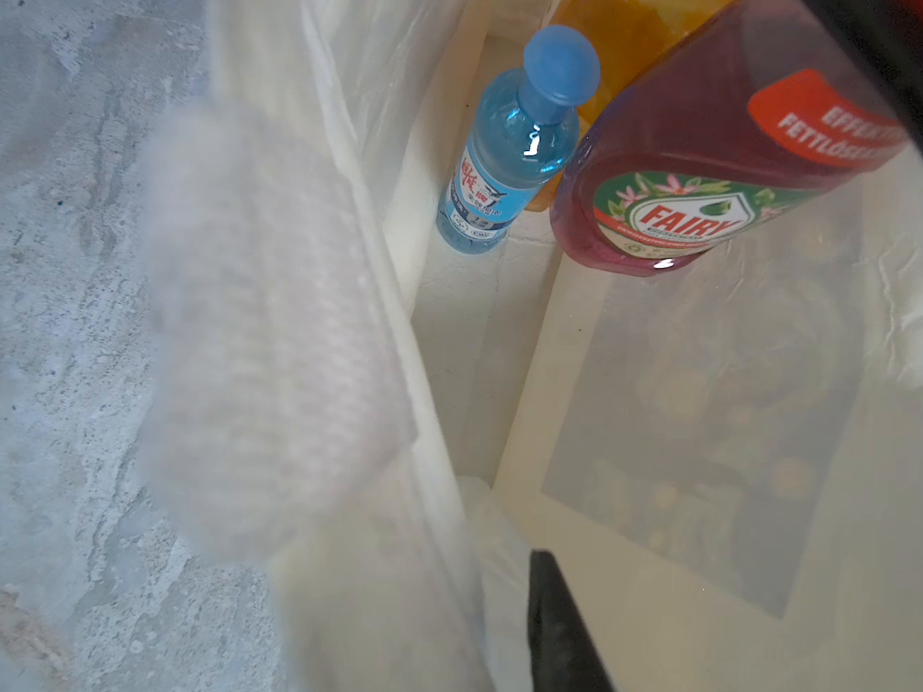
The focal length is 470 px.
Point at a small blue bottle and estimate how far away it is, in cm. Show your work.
Location: (524, 128)
Edges: (473, 123), (567, 160)
Apparent size = sqrt((567 - 473)**2 + (160 - 123)**2) = 101 px
Actual size ~ 4.6 cm
Depth = focal length * actual size / apparent size = 470 * 4.6 / 101 = 21.4 cm
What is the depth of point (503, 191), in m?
0.230
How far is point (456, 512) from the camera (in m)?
0.072
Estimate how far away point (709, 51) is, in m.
0.131
